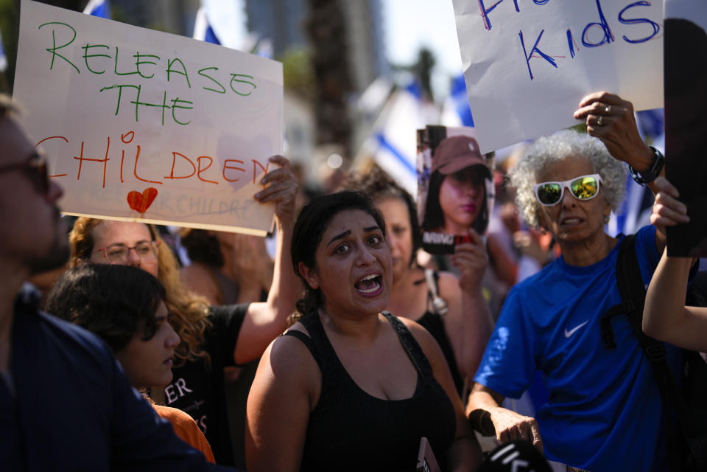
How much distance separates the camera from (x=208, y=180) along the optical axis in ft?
8.47

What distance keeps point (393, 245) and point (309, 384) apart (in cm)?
147

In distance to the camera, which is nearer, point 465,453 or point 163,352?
point 163,352

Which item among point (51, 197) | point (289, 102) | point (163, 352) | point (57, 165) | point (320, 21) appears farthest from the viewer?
point (289, 102)

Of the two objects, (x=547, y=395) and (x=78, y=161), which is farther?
(x=547, y=395)

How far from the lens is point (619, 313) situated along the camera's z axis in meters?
2.30

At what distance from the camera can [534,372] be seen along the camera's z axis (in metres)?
2.56

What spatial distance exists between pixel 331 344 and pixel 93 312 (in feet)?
2.81

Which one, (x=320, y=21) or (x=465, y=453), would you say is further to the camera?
(x=320, y=21)

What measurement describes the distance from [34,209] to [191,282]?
7.28ft

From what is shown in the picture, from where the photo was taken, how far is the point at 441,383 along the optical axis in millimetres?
2543

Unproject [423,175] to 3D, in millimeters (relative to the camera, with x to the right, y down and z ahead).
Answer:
(376, -325, 3332)

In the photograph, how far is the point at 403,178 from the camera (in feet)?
18.6

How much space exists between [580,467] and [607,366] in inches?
15.2

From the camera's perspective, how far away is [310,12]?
14.4m

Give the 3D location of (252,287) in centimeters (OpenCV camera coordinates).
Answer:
(-58, 29, 358)

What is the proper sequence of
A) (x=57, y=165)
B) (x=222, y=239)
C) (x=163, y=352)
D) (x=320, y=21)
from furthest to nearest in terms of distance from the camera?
(x=320, y=21) > (x=222, y=239) > (x=57, y=165) > (x=163, y=352)

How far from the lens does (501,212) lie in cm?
588

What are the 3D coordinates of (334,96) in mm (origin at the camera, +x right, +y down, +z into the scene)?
(-462, -3435, 15344)

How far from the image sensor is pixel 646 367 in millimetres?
2256

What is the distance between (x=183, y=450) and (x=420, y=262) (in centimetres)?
297

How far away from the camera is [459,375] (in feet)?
10.00

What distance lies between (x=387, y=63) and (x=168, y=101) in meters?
78.6
